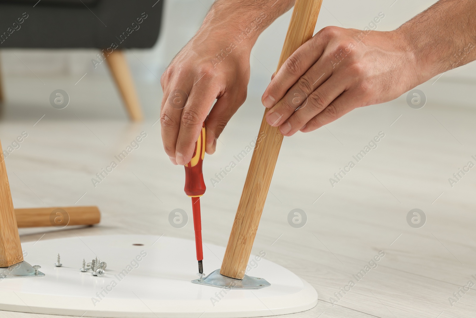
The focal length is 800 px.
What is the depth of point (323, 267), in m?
0.888
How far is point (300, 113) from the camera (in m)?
0.740
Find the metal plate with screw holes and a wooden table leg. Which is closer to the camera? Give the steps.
Metal plate with screw holes: at (232, 282), depth ≈ 78.2 cm
Wooden table leg: at (56, 216), depth ≈ 99.9 cm
Depths: 78.2 < 99.9
Closer to the camera: metal plate with screw holes
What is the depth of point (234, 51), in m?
0.797
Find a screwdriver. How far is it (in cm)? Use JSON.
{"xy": [197, 192], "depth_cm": 76.2}
